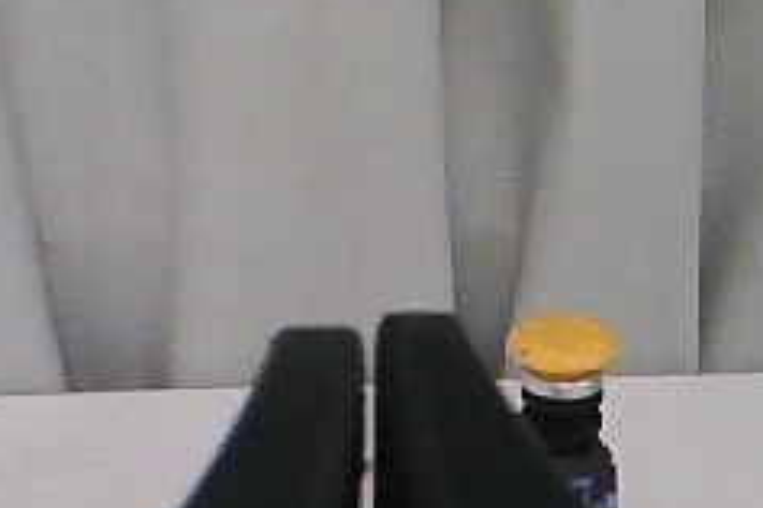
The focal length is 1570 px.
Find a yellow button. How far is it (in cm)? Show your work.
Location: (568, 352)
Endpoints: (510, 348), (619, 348)
Size in pixels = 619 - 510 = 109 px
Actual size ≈ 3.8 cm
Distance from the camera = focal length × actual size / size in pixels = 1570 × 3.8 / 109 = 54.7 cm
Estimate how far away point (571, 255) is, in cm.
67.0
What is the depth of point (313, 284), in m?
0.68
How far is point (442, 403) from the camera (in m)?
0.10
